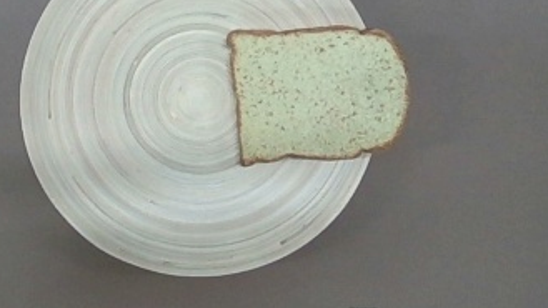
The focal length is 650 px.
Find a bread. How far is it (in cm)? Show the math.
Pixel: (322, 94)
Opposite edges: (237, 98), (407, 86)
Span in pixels = √((407 - 237)² + (98 - 86)²) = 170 px
True span ≈ 13.8 cm
Depth = focal length · true span / span in pixels = 650 · 13.8 / 170 = 52.8 cm
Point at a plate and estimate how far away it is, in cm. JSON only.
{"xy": [125, 82], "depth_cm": 55.8}
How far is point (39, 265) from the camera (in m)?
0.585
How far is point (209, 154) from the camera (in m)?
0.570
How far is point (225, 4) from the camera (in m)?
0.549
